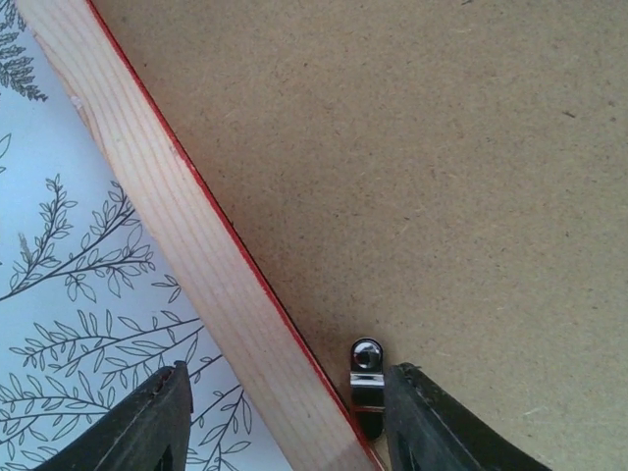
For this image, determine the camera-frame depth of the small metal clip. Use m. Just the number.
0.099
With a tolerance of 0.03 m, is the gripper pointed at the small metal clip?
Yes.
